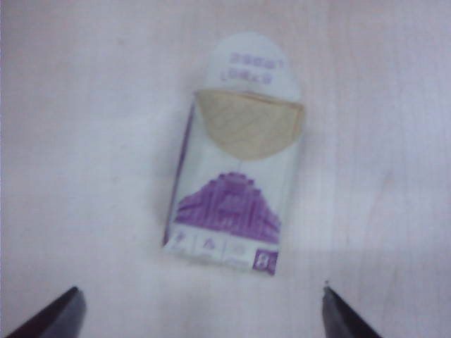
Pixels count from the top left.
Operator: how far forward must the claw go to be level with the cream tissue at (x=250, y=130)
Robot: The cream tissue at (x=250, y=130) is 0.066 m ahead.
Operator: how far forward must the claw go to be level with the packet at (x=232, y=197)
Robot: The packet at (x=232, y=197) is 0.051 m ahead.
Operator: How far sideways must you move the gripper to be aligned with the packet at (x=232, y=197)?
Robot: Looks like 0.009 m right.
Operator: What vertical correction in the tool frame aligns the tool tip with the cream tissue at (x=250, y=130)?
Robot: Jog 0.027 m up.
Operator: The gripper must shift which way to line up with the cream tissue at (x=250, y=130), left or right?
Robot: Hmm, right.
